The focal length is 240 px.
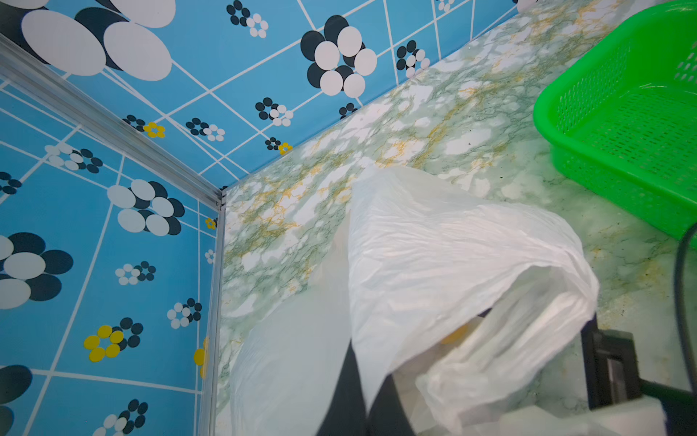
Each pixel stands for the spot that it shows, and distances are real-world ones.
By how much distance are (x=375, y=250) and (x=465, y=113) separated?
452mm

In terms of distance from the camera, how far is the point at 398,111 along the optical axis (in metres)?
0.548

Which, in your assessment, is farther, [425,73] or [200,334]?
[425,73]

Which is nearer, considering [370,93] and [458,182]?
[458,182]

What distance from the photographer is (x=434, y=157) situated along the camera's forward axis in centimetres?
45.1

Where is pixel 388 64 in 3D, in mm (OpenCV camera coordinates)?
(60, -310, 587)

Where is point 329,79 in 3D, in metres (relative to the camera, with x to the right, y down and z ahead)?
(-0.079, -0.269, 0.572)

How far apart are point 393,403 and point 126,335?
52.1 centimetres

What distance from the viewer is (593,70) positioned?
32.4cm

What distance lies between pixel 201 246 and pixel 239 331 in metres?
0.263

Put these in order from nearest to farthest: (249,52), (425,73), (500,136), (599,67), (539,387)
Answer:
(539,387), (599,67), (500,136), (249,52), (425,73)

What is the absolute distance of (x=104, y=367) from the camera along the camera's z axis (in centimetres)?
34.6

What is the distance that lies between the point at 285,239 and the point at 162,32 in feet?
1.333

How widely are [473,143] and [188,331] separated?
0.631 m

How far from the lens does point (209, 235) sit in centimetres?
62.7

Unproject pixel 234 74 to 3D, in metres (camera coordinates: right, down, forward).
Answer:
(-0.269, -0.249, 0.507)

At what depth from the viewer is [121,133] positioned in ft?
1.594

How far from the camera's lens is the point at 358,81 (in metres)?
0.594

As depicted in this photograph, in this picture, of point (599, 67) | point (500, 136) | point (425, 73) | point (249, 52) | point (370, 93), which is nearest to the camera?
point (599, 67)

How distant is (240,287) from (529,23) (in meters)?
0.793

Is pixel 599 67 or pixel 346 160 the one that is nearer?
pixel 599 67

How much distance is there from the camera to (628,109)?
1.181 ft

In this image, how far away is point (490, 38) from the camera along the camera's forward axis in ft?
1.811
